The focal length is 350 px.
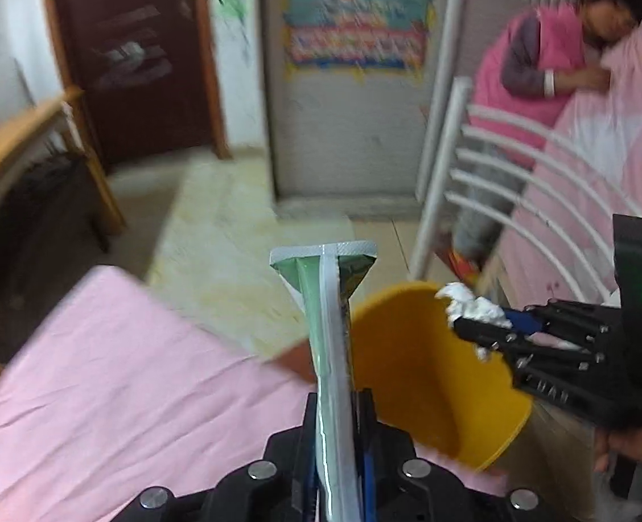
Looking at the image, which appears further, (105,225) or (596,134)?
(105,225)

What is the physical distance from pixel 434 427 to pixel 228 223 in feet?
4.095

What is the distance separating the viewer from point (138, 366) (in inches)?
8.72

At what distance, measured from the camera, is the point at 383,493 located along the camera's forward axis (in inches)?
2.68

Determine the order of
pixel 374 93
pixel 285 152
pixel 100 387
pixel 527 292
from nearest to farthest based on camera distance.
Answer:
1. pixel 100 387
2. pixel 527 292
3. pixel 374 93
4. pixel 285 152

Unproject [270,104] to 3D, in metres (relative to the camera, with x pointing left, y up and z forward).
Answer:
(0.179, 0.558, 1.148)

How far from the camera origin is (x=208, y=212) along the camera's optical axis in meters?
1.556

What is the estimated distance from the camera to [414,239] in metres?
1.407

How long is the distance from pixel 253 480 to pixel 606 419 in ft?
0.648

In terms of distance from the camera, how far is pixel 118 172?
1875 mm

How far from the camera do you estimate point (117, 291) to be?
27.2 centimetres

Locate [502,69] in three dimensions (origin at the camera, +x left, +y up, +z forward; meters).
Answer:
(-0.446, 0.513, 0.713)

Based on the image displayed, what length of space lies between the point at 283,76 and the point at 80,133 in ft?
4.300

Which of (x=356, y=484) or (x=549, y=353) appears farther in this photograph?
(x=549, y=353)

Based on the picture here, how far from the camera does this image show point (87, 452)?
17.3 cm

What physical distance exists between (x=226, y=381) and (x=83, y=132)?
6.728 feet

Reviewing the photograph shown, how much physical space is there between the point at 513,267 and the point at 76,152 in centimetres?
165.2

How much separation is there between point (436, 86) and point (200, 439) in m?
1.289

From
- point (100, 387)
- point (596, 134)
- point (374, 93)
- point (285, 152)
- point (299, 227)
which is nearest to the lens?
point (100, 387)

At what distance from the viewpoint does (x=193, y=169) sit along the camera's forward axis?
1843mm

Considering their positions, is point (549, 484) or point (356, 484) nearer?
point (356, 484)

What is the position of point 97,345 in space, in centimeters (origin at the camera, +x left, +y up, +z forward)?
(18.0, -5.9, 23.3)

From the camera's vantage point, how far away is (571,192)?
0.646 metres
